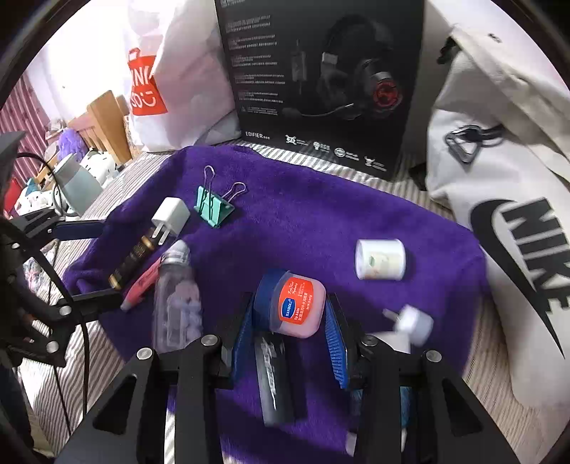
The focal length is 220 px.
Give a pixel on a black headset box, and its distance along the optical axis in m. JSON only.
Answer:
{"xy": [320, 78], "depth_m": 0.166}

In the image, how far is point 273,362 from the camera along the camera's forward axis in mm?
123

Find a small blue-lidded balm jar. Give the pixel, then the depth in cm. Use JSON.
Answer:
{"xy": [297, 303], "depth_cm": 10.7}

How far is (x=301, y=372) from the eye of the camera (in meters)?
0.128

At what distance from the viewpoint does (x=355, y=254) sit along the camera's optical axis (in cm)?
16.8

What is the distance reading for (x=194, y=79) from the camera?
188 mm

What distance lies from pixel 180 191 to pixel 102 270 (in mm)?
129

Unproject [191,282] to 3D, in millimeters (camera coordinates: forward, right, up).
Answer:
(150, -74, -29)

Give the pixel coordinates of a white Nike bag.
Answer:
(516, 214)

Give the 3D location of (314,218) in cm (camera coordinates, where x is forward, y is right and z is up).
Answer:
(19.3, 2.2, 2.1)

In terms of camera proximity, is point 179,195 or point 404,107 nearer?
point 404,107

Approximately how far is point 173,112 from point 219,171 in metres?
0.113

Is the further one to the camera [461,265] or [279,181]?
[279,181]

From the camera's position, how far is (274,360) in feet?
0.406

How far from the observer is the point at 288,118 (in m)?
0.224

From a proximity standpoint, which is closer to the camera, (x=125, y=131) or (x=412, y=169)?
(x=412, y=169)

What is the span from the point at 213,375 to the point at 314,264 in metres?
0.121

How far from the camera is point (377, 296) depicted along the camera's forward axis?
151 millimetres

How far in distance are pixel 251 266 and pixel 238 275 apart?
0.50 inches

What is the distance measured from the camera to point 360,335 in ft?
0.265
